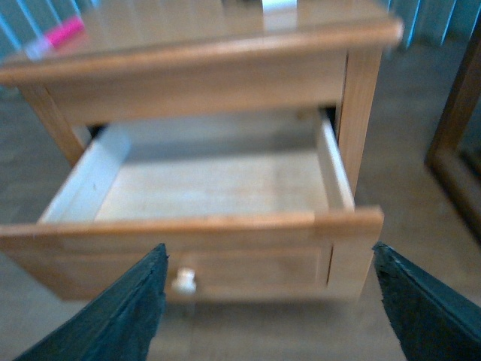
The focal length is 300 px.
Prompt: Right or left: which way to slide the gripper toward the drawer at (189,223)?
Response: left

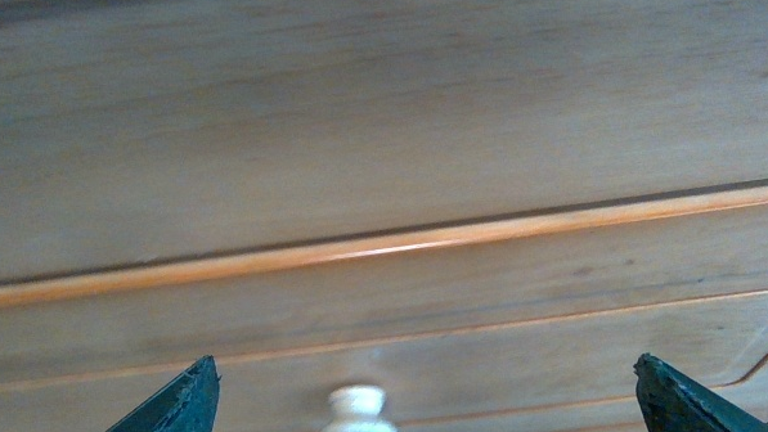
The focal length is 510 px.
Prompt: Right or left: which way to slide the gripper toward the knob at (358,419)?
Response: left

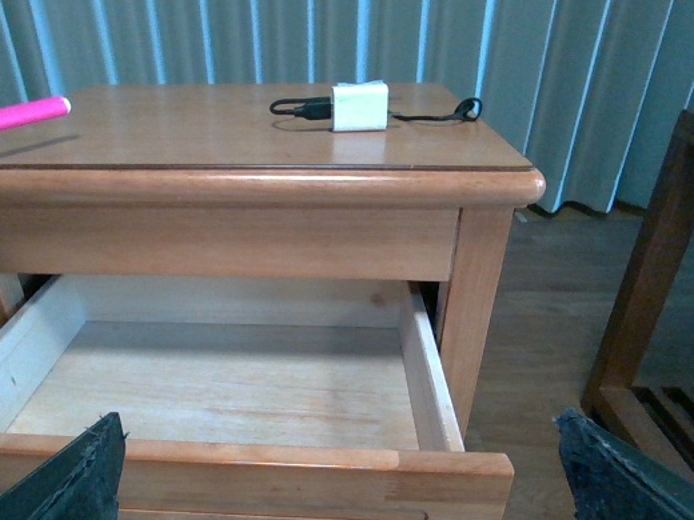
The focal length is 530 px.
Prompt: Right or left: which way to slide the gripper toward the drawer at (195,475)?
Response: left

